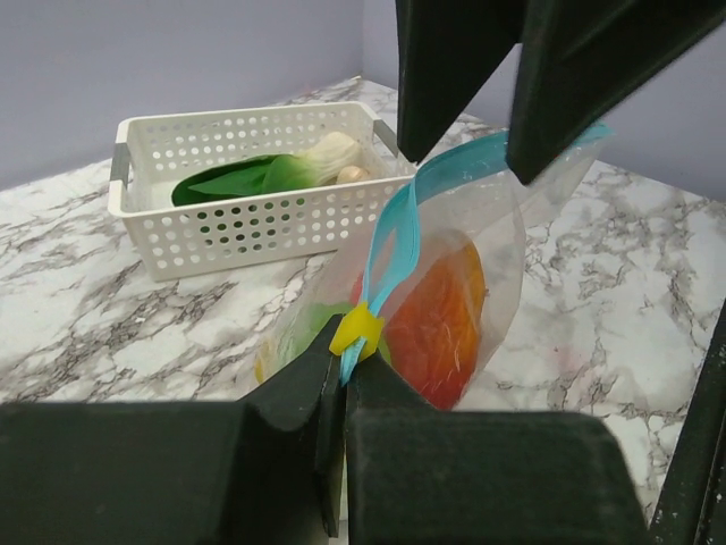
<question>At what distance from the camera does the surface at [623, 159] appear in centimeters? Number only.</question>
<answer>68.8</answer>
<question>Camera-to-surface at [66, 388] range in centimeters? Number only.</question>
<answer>33.6</answer>
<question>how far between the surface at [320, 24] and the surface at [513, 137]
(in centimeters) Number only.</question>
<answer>78.6</answer>
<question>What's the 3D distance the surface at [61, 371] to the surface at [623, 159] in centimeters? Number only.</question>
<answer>77.2</answer>
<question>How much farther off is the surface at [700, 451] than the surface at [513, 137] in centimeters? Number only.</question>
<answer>18.8</answer>
